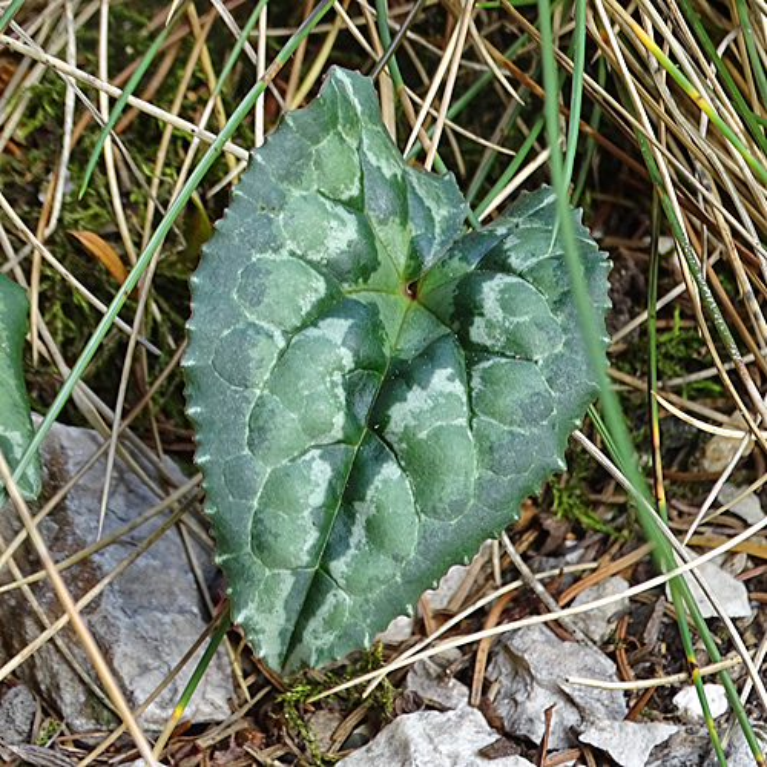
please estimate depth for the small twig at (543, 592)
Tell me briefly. The depth of the small twig at (543, 592) is 192 millimetres.
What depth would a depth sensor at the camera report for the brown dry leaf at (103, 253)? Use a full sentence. As far as I can tell, the brown dry leaf at (103, 253) is 203 millimetres from the camera.
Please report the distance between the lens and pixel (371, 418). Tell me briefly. The range from the camera to pixel (371, 418) is 161 millimetres.
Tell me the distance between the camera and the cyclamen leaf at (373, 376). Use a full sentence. From the viewpoint of this photo, the cyclamen leaf at (373, 376) is 163 millimetres away.
